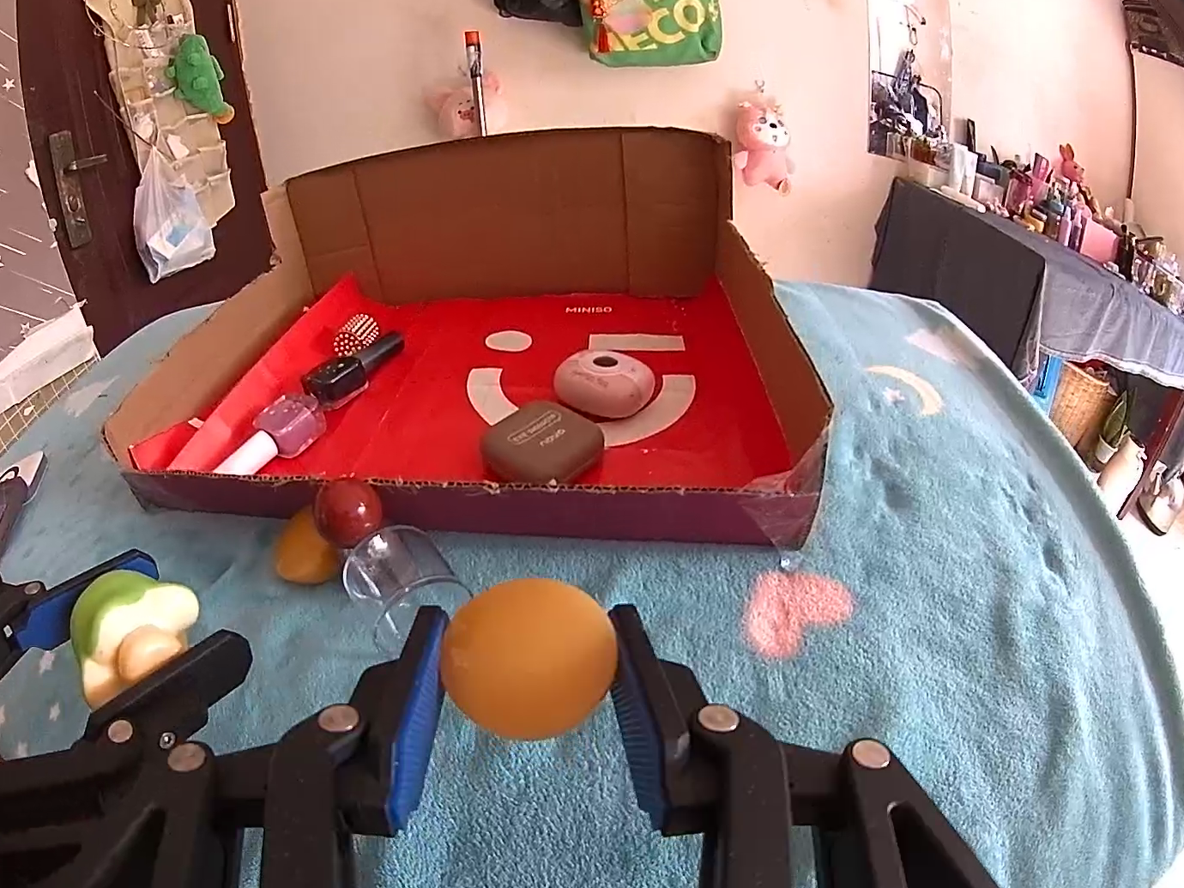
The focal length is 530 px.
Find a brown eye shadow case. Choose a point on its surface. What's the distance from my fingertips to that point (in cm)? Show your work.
Where the fingertips would meet: pixel (529, 632), depth ~ 12.9 cm
Brown eye shadow case: pixel (545, 444), depth ~ 23.7 cm
Forward = object depth - fingertip depth = 23.7 - 12.9 = 10.8 cm
Right of the fingertips ~ 0.8 cm
Down from the fingertips ~ -5.6 cm
Distance = sqrt(forward**2 + right**2 + down**2) = sqrt(10.8**2 + 0.8**2 + (-5.6)**2) = 12.2 cm
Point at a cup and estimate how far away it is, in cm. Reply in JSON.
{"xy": [396, 571], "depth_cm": 18.5}
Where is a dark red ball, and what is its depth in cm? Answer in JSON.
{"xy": [349, 513], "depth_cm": 18.0}
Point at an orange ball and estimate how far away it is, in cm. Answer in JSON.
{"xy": [530, 652], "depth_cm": 9.9}
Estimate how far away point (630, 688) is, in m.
0.088
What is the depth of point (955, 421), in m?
0.253
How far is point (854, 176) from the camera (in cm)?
105.8
